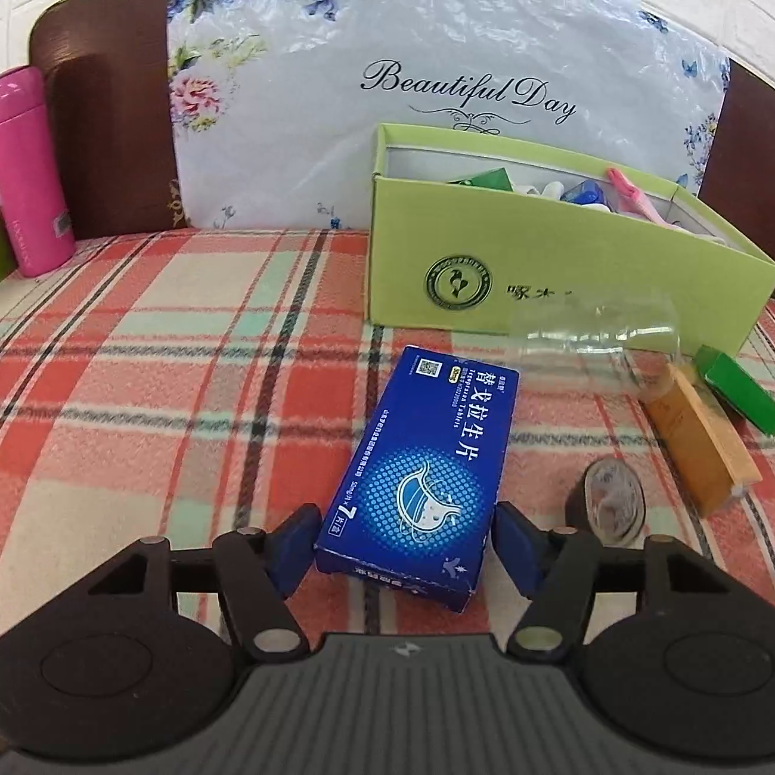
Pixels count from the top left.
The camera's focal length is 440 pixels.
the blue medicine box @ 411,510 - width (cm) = 5.0
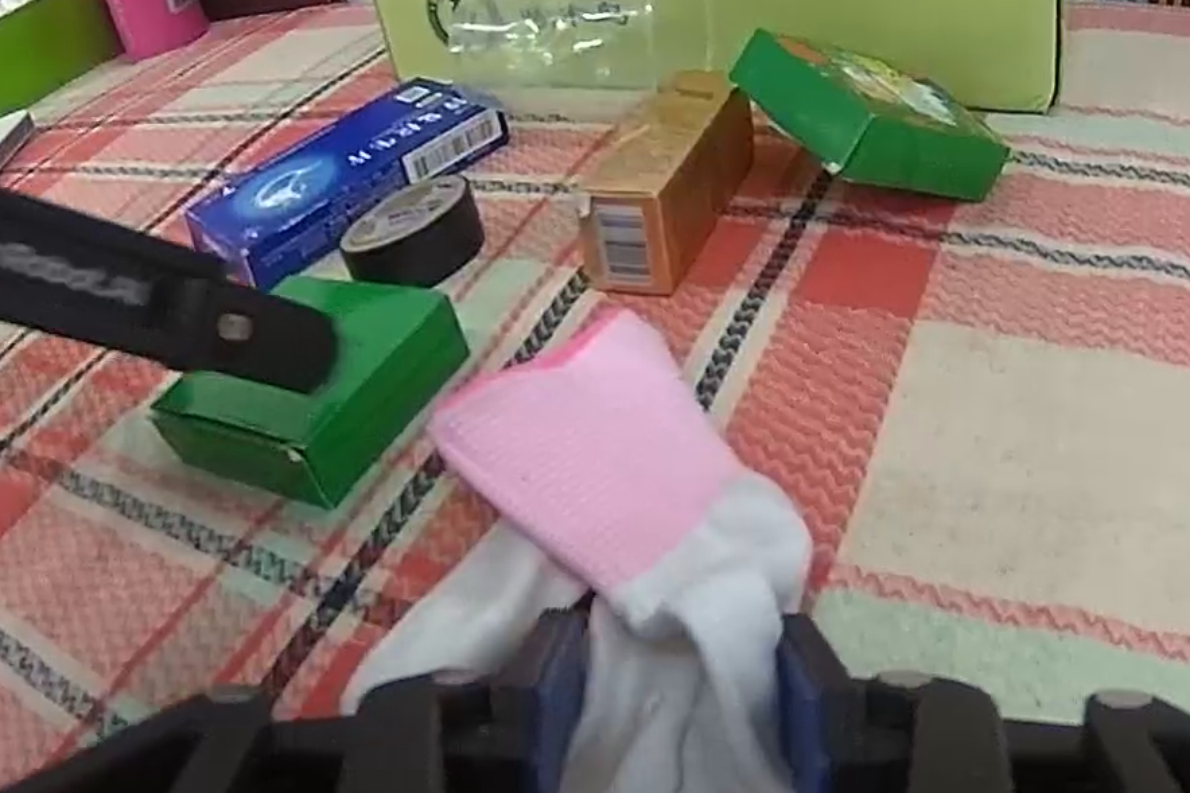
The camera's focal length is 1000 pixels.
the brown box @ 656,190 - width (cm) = 3.9
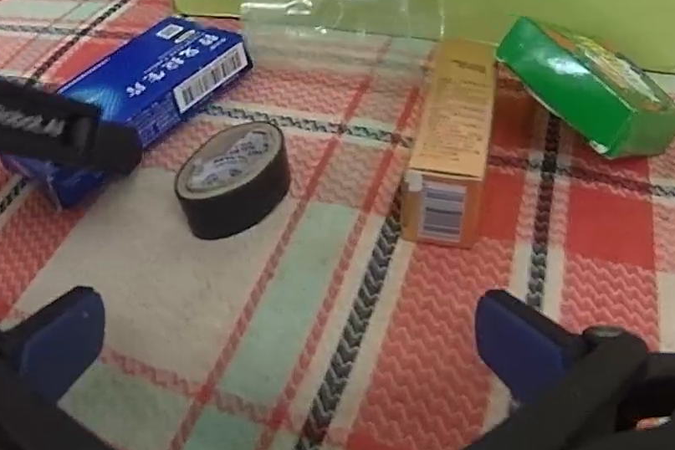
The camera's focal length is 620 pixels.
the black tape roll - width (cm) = 4.0
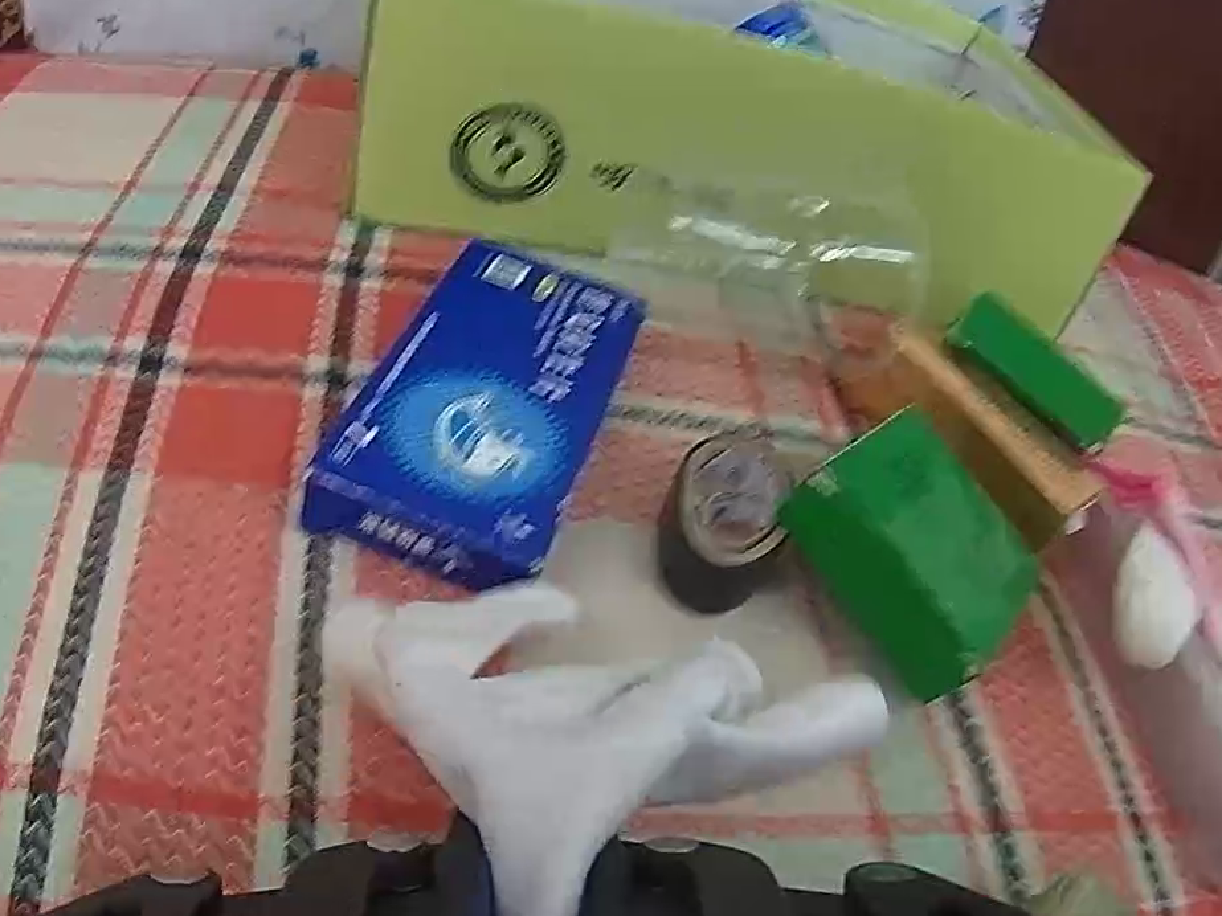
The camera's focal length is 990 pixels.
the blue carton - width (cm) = 5.5
